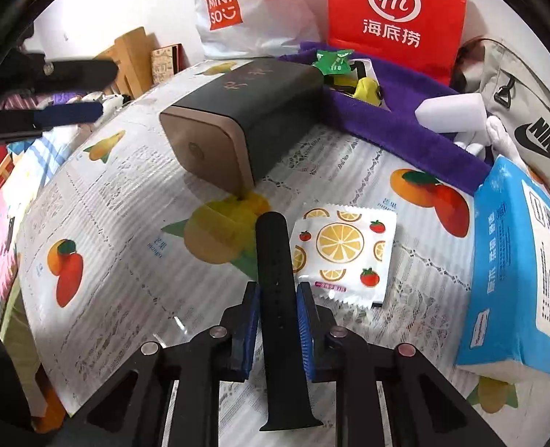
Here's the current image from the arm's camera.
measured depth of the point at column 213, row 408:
4.5 centimeters
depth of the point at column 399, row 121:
15.9 centimeters
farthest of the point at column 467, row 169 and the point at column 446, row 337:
The point at column 467, row 169
